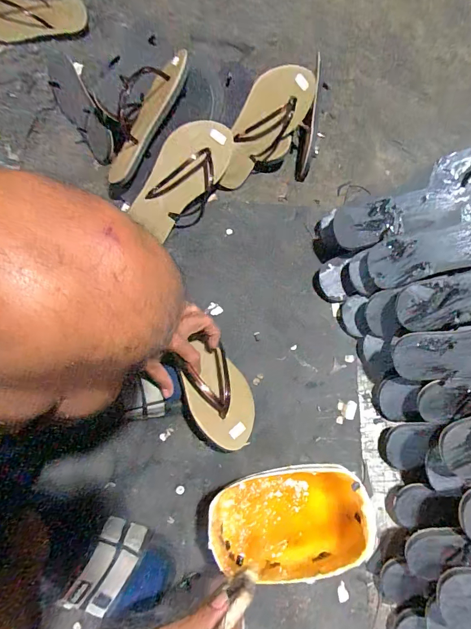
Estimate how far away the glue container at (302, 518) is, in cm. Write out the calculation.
Edge pixels: (206, 525), (376, 525)
True span ≈ 23.0 cm
Span in pixels = 376 - 206 = 170 px
Focal length ≈ 360 px
Distance from the camera = focal length · true span / span in pixels = 360 · 23.0 / 170 = 48.7 cm
